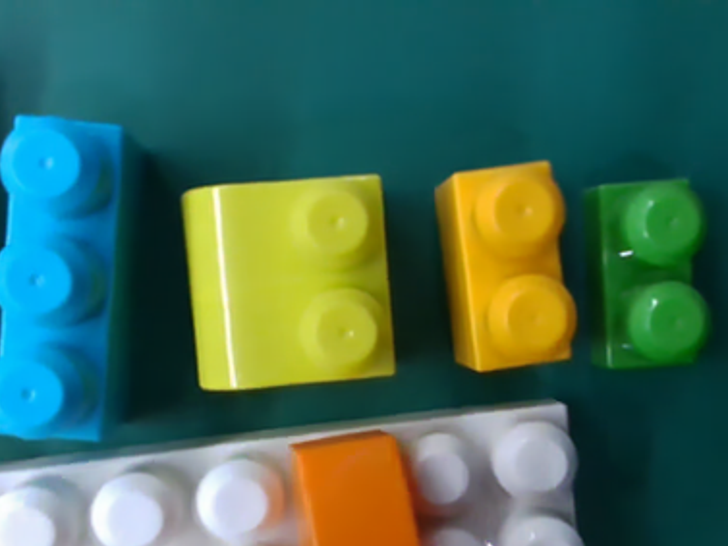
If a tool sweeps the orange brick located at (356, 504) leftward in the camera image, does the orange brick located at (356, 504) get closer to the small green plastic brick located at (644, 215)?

no

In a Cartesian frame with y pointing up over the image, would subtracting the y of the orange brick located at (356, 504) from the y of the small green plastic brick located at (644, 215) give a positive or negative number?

positive

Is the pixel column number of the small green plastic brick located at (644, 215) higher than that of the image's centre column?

yes

